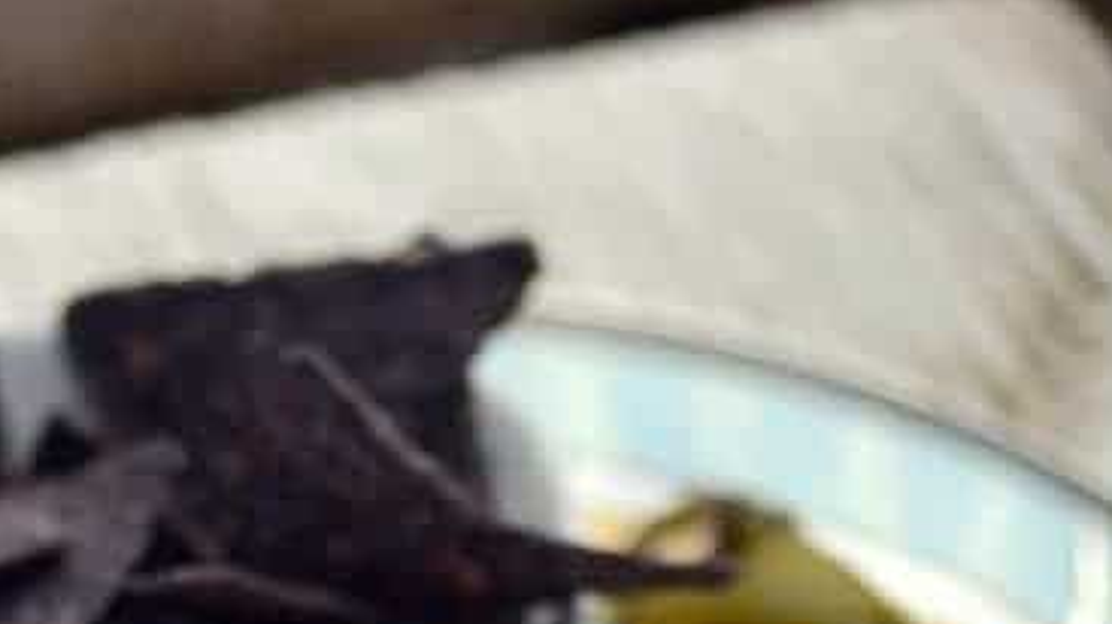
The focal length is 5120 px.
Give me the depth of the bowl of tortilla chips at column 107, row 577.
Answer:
Depth: 24 in.
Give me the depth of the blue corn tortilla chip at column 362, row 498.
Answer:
Depth: 25 in.
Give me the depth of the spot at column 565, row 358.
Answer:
Depth: 29 in.
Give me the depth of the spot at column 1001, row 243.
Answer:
Depth: 32 in.
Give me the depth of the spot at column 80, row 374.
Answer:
Depth: 26 in.
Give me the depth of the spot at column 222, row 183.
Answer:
Depth: 32 in.
